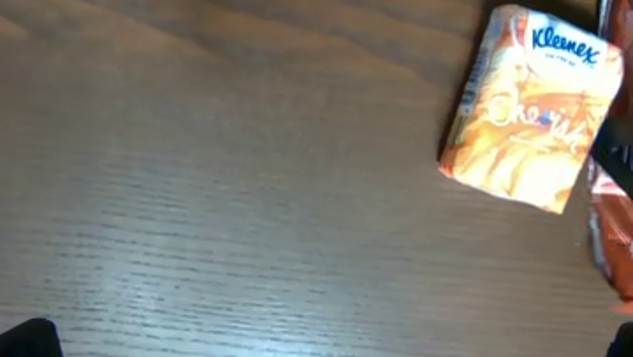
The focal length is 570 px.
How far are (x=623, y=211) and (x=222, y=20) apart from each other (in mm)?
195

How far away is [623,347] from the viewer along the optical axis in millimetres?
91

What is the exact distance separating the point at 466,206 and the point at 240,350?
12.0cm

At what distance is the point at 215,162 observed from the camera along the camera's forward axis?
0.796 feet

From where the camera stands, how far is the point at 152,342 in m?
0.253

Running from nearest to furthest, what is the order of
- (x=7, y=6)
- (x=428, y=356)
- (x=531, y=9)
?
1. (x=7, y=6)
2. (x=531, y=9)
3. (x=428, y=356)

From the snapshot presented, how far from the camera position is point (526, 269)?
26.7cm

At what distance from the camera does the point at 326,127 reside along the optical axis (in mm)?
245

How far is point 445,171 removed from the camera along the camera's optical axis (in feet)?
0.804

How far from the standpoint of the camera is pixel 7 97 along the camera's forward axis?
0.229 meters

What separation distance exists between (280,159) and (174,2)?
3.04 inches

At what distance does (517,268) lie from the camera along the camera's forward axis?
26.7cm

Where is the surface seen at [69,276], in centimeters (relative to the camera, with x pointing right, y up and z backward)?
(-10.4, -4.1, -24.4)

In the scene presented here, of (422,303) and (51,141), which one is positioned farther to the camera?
(422,303)

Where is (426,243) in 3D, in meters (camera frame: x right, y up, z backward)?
(0.050, -0.029, -0.260)

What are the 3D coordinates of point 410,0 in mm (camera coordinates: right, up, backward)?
(40, 76, -239)

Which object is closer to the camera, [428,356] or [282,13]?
[282,13]

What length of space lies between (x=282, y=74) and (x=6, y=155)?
117 mm

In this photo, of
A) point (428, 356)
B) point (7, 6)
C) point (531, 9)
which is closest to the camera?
point (7, 6)

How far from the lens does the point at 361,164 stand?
0.819 feet

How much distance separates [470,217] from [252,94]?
11.2 cm

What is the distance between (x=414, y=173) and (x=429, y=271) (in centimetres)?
4.7
